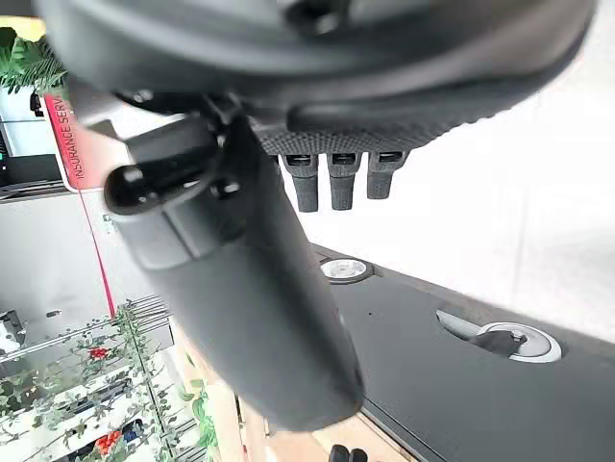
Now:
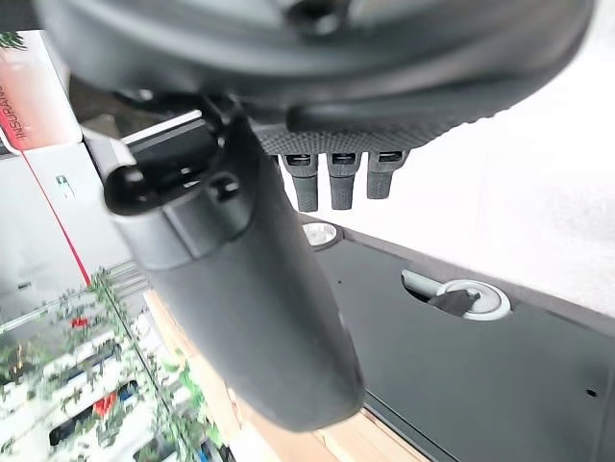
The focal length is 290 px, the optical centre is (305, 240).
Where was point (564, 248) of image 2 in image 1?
out of view
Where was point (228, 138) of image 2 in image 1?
on the gripper
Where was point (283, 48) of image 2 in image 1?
on the gripper
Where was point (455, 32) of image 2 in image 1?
on the gripper
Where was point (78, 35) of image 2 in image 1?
on the gripper
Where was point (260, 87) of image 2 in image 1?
on the gripper
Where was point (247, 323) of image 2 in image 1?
on the gripper
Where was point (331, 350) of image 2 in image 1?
on the gripper
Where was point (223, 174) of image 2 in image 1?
on the gripper
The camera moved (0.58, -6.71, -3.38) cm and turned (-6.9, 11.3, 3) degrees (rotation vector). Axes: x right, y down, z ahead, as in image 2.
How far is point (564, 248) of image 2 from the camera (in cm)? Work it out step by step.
Match in image 1: out of view, so can't triangulate
Depth by eye ≈ 52.3 cm
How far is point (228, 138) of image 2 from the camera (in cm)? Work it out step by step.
Match in image 1: it moves with the camera, so can't triangulate
Depth by eye ≈ 5.5 cm
